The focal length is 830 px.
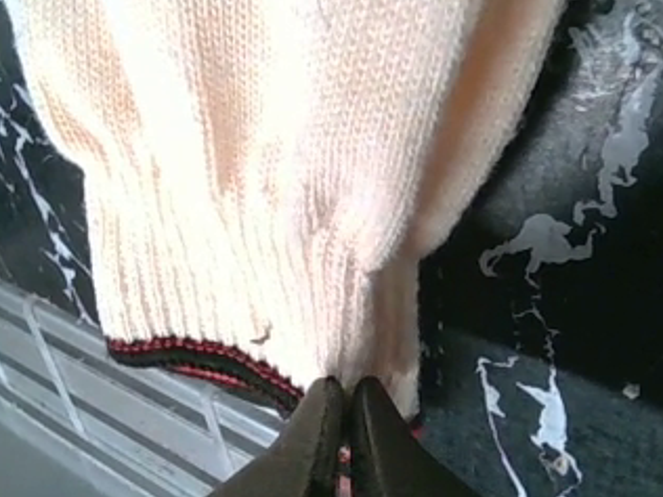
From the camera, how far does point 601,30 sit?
110 mm

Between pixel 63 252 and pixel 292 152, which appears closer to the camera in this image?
pixel 292 152

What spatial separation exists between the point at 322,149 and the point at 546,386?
6.3 centimetres

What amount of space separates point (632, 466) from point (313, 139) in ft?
0.272

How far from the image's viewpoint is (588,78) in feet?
0.375

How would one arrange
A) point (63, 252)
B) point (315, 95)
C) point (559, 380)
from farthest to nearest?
point (63, 252) → point (559, 380) → point (315, 95)

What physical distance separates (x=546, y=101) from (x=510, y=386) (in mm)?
59

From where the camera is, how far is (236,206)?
142 millimetres

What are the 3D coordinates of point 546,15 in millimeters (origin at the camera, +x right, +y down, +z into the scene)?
(28, -30, 108)

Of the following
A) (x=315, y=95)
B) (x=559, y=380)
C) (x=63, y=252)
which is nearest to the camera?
(x=315, y=95)

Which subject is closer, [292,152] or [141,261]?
[292,152]

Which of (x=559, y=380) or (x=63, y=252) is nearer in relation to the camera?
(x=559, y=380)

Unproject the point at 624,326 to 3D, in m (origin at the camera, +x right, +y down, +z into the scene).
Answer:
(0.048, 0.013, 0.131)

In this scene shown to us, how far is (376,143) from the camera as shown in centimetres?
11.8

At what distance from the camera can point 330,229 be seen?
13.2cm

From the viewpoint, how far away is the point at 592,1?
0.357ft

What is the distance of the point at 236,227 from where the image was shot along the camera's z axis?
0.475 ft

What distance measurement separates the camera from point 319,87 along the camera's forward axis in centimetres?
11.8

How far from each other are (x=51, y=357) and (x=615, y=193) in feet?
0.777

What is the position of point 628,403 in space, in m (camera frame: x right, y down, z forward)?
(0.051, 0.027, 0.139)

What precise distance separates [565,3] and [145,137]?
7.7 centimetres

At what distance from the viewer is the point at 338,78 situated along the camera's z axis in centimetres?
11.5

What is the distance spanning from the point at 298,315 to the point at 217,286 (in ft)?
0.067
